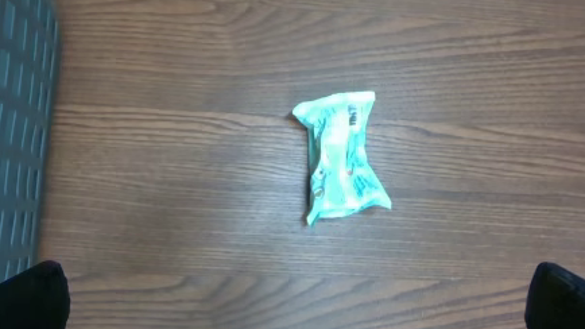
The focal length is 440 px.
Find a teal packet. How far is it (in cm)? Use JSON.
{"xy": [347, 190], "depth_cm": 42.4}
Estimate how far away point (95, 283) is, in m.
0.41
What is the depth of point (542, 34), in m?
0.51
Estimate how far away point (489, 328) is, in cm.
43.6
